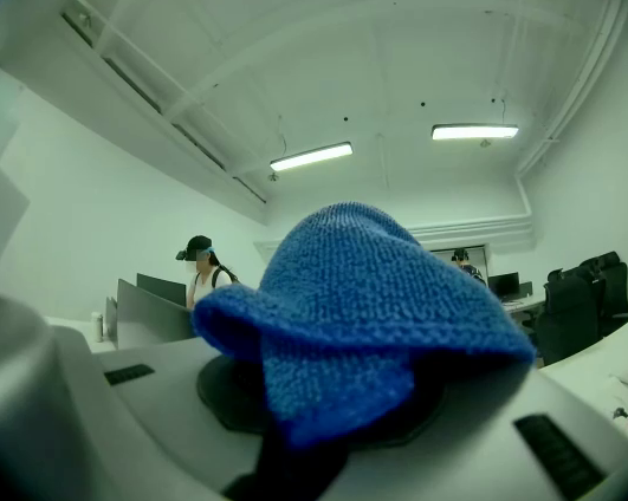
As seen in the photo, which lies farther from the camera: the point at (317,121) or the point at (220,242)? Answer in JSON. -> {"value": "point at (220,242)"}
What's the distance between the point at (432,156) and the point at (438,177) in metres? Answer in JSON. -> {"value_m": 0.43}
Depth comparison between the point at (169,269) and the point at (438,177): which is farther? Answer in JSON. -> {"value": "point at (438,177)"}
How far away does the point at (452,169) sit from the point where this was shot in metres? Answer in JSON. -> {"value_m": 2.46}
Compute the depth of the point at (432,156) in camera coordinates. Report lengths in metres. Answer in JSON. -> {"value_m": 2.33}
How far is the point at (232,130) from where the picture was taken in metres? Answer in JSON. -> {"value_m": 2.37}
